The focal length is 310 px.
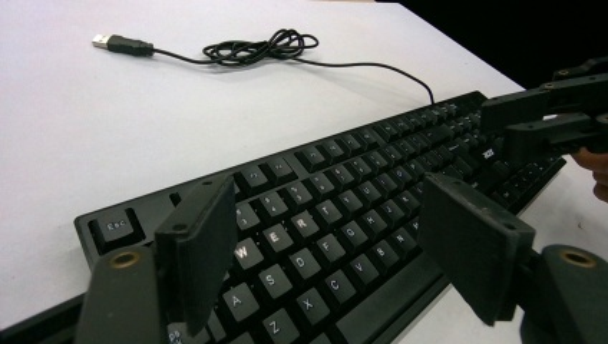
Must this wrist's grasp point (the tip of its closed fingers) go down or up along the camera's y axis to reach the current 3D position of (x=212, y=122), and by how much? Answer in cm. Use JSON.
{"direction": "up", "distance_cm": 4.6}

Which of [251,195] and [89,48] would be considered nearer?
[251,195]

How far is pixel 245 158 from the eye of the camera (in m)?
0.22

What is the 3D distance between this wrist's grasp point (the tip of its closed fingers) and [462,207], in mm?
46

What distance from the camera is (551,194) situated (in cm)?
31.5

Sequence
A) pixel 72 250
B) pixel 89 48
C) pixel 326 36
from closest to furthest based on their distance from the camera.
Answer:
1. pixel 72 250
2. pixel 89 48
3. pixel 326 36

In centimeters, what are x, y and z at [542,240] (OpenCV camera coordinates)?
(20.4, 5.8, 26.4)

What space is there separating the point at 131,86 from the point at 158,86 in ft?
0.06

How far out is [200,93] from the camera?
25.6 centimetres

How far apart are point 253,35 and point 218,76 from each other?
103 mm

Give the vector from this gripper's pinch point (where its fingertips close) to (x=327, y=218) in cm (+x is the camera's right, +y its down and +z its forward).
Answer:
(0.4, 2.0, 6.8)

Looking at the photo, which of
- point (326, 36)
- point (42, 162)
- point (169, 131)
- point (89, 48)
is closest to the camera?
point (42, 162)

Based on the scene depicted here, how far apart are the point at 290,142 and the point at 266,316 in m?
0.14

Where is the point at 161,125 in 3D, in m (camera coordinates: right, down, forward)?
(-0.102, -0.033, 0.221)

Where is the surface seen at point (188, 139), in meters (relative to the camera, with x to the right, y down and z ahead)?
(-0.082, -0.023, 0.220)

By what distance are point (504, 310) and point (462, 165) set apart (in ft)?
0.71

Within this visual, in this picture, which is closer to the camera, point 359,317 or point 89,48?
point 359,317

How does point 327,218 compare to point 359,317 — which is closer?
point 359,317

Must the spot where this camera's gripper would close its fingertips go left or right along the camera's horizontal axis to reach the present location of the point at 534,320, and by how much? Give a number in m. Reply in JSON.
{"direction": "right", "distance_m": 0.037}

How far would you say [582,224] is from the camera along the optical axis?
0.30 meters

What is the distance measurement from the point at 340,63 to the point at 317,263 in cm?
27.4

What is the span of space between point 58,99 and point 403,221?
0.25m

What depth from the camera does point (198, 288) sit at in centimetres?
7.0

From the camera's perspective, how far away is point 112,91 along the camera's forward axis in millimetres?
229

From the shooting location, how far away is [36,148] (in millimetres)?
180

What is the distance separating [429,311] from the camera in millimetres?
186

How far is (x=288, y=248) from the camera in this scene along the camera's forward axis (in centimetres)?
16.4
